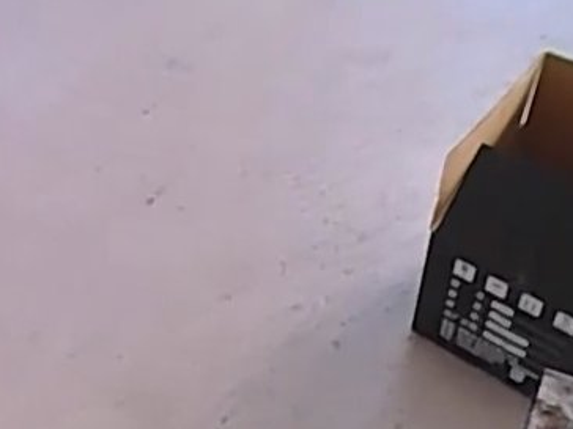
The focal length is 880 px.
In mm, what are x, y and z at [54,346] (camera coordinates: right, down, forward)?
(-466, 266, 1756)

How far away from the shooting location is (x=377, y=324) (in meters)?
1.848

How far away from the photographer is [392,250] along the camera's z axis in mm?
1994

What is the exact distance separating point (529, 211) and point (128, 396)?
0.824m

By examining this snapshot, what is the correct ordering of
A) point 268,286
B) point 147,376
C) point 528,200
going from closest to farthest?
point 528,200 < point 147,376 < point 268,286

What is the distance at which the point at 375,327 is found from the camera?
1.845 m

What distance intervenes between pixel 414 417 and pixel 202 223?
2.146 feet

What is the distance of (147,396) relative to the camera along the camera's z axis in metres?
1.697

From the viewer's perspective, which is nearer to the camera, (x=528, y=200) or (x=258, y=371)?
(x=528, y=200)

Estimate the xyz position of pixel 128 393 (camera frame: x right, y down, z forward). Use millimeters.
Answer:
(-306, 347, 1696)

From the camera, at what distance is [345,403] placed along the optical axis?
174.6cm

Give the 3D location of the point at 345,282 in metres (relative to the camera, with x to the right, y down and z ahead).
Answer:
(0.129, 0.149, 1.943)

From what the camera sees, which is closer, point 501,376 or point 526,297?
point 526,297

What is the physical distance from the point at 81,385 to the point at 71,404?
1.61 inches

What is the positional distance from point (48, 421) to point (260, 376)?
16.48 inches

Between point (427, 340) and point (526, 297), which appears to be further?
point (427, 340)

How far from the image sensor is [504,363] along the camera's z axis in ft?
5.680

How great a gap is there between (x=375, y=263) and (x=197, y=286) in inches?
15.72

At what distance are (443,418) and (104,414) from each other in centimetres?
64.8

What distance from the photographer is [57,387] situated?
67.15 inches

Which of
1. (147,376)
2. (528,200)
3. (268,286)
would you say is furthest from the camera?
(268,286)

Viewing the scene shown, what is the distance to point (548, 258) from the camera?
153.7 centimetres

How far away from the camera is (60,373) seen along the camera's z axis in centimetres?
172.8
